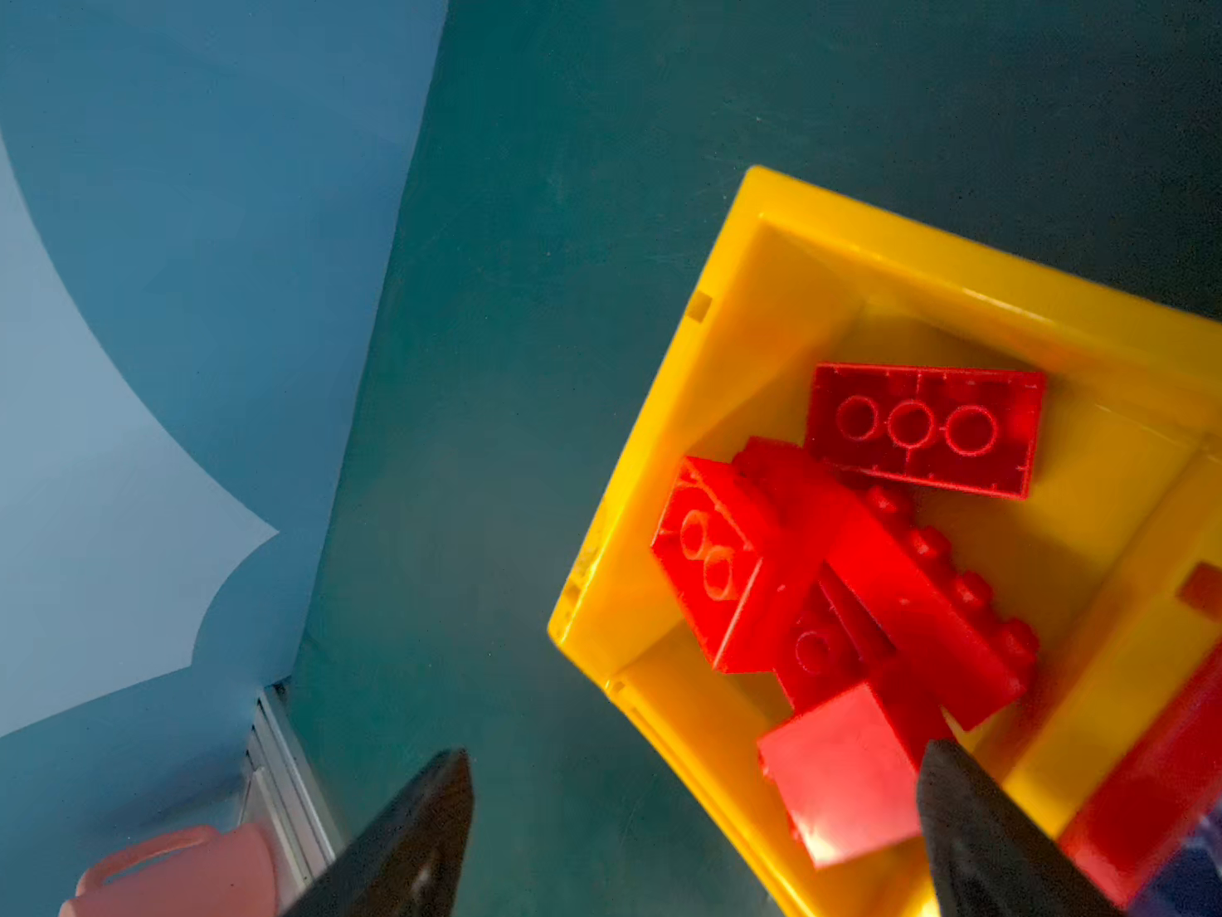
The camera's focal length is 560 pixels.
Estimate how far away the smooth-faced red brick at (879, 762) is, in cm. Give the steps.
Physical span ≈ 4.2 cm
Edges: (785, 807), (948, 730)
Span in pixels = √((948 - 785)² + (807 - 730)²) = 180 px
Distance from the camera = focal length × physical span / span in pixels = 560 × 4.2 / 180 = 13.1 cm
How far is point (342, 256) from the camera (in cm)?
40.9
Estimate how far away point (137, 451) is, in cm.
38.7
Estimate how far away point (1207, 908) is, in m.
0.113
